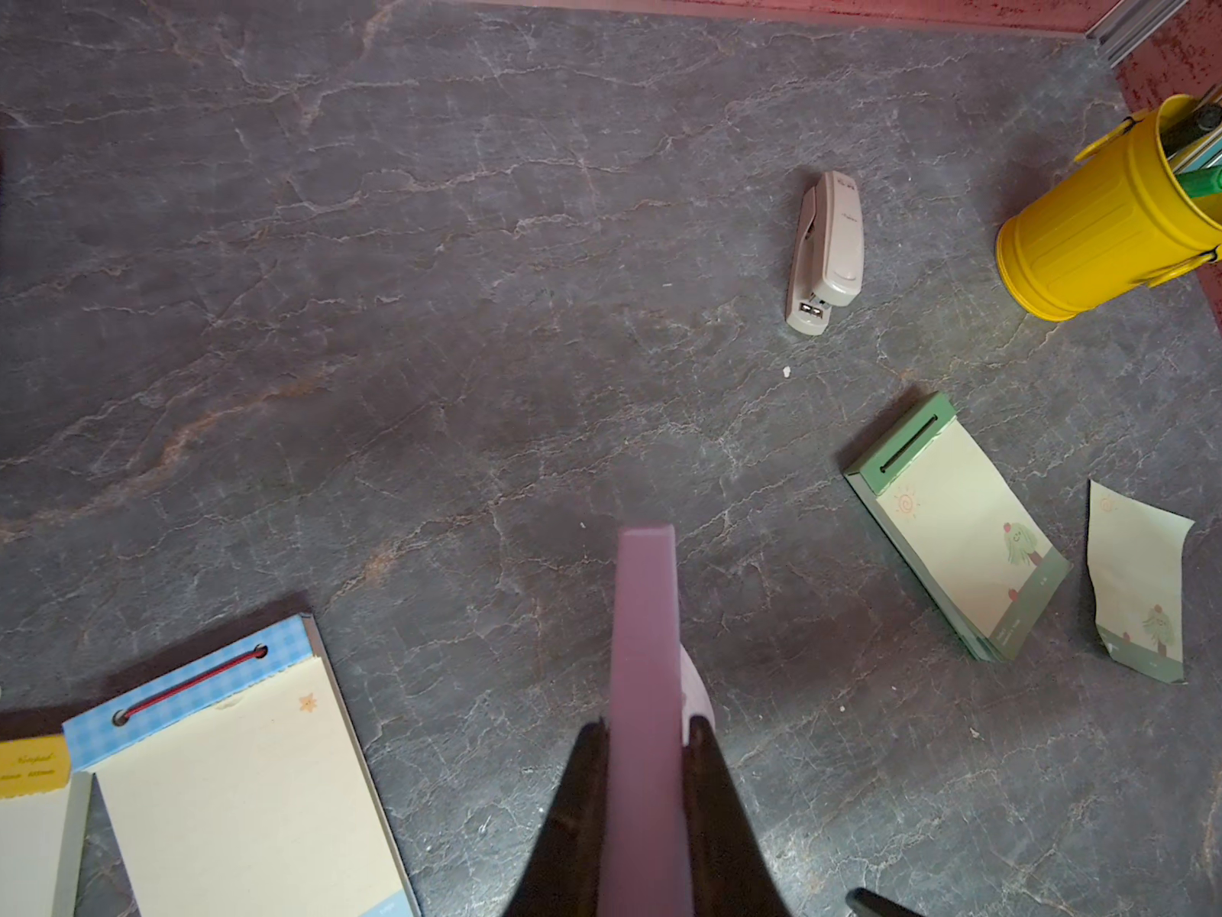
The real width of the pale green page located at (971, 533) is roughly 10.4 centimetres.
